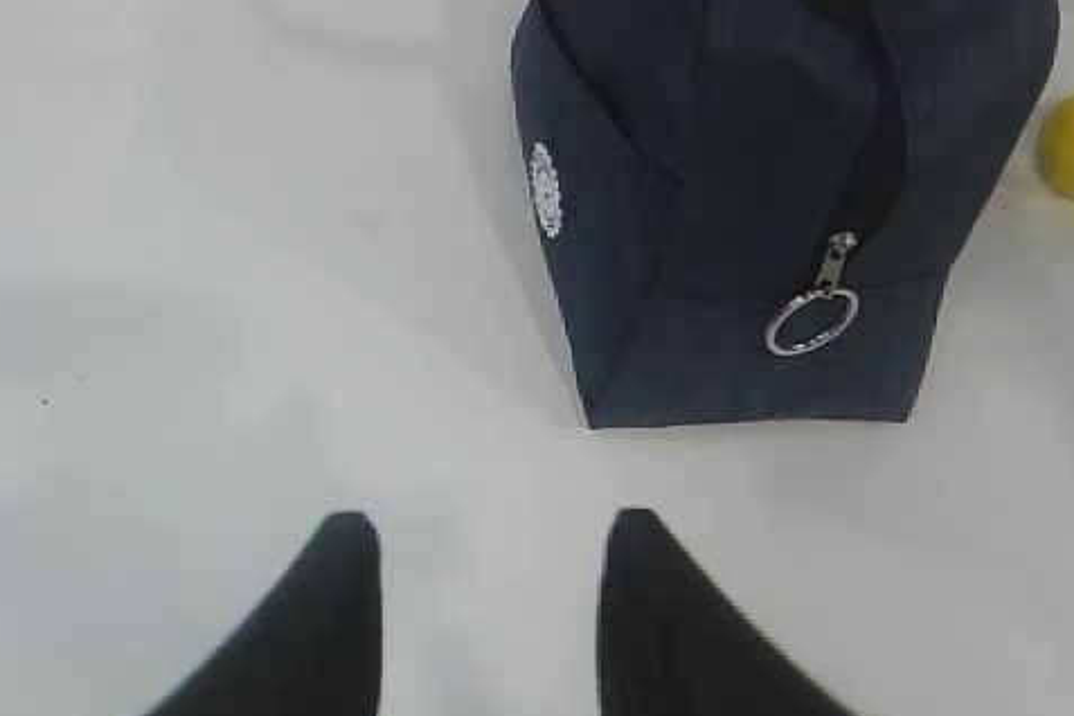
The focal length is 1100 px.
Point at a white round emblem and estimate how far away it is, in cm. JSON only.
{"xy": [543, 190], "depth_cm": 41.1}
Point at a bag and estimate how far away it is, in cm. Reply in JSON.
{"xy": [762, 136], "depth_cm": 31.3}
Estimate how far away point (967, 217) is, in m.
0.340
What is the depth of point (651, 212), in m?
0.342
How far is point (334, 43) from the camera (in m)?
0.540
